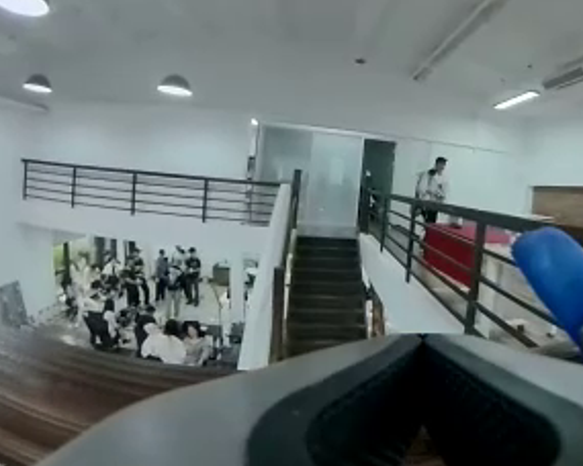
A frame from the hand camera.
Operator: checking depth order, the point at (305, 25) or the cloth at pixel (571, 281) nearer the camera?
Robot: the cloth at pixel (571, 281)
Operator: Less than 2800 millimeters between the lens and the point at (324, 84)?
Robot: no
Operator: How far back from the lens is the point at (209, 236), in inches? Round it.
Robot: 252 inches
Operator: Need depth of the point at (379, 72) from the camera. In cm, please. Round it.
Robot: 544 centimeters
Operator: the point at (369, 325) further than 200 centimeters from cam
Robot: yes
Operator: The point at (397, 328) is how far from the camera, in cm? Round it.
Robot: 311 centimeters
